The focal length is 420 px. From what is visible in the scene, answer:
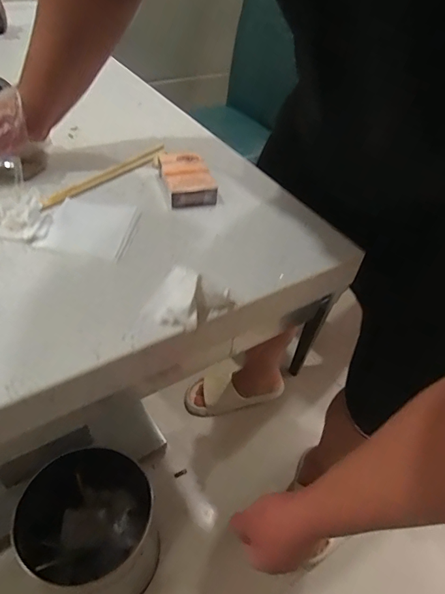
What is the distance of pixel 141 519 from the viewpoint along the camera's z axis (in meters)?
0.875

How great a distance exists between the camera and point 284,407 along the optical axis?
47.14 inches

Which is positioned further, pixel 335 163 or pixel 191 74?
pixel 191 74

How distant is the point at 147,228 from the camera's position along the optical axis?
467 mm

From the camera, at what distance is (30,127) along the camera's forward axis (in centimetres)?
47.2

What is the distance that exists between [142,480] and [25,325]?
688mm

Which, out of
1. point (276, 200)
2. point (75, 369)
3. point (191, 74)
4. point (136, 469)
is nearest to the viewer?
point (75, 369)

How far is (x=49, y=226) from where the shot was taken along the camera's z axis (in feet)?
1.449

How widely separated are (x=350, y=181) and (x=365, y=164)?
2.8cm

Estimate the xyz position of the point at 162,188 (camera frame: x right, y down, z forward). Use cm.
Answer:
(-7.4, -13.3, 51.9)

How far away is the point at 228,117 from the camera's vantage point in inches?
62.40

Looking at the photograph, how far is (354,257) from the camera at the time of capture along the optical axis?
1.551 ft

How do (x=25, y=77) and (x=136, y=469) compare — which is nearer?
(x=25, y=77)

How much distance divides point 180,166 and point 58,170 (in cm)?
15.6

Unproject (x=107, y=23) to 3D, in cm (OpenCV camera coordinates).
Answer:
(-12.4, -29.5, 45.5)

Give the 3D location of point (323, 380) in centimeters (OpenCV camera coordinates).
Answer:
(30.3, 25.0, 126.8)

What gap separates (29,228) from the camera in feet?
1.420

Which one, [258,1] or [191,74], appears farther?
[191,74]

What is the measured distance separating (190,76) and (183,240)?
1431 mm

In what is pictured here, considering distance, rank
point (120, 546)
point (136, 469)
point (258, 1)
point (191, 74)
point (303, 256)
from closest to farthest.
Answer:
point (303, 256) → point (120, 546) → point (136, 469) → point (258, 1) → point (191, 74)

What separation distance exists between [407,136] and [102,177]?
0.382 metres

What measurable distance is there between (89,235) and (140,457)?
72.6 centimetres

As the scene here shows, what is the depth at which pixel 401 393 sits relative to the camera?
19.11 inches
